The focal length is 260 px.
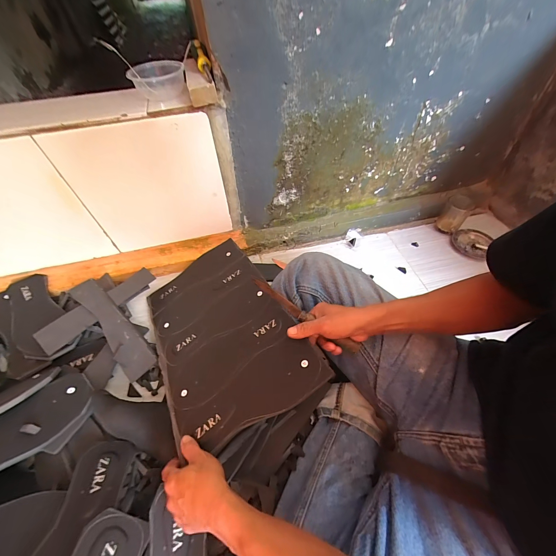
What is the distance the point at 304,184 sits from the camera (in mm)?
672

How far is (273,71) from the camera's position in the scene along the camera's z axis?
47.2cm

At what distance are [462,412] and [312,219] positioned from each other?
1.864 feet

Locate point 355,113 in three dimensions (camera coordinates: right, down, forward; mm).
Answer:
(170, -360, 562)

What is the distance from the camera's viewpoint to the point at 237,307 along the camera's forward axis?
0.52m

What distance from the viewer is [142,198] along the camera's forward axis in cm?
58.1

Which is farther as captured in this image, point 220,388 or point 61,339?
point 61,339

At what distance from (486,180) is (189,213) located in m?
0.89

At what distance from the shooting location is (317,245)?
0.75 meters

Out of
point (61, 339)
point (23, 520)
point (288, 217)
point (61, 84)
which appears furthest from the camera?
point (61, 84)

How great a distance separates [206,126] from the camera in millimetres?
494

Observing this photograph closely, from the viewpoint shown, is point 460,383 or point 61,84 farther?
point 61,84

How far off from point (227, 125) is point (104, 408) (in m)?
0.57

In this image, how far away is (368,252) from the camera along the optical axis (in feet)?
2.43

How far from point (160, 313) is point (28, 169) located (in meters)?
0.37

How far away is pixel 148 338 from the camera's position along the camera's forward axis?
1.865 ft

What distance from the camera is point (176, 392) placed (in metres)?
0.46

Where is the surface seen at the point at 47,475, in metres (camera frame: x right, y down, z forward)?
(-0.380, 0.325, 0.424)

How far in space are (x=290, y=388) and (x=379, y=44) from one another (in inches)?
24.66

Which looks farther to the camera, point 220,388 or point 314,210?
point 314,210

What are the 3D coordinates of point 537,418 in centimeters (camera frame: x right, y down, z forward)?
(30.7, 16.7, 30.4)

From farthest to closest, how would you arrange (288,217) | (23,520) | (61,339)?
(288,217)
(61,339)
(23,520)

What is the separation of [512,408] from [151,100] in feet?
2.47
